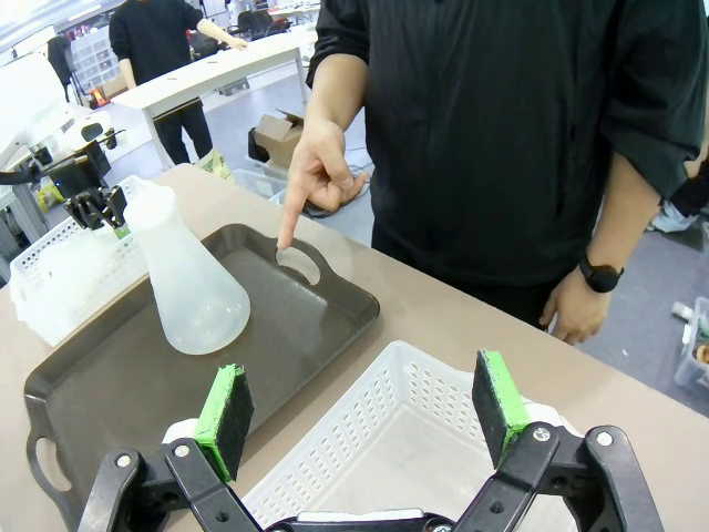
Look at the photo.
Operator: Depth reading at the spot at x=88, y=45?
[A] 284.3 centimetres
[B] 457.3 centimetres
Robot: B
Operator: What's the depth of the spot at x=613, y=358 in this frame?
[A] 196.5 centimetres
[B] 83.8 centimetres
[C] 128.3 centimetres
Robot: C
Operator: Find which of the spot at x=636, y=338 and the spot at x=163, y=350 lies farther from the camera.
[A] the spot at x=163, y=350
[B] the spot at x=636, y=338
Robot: B
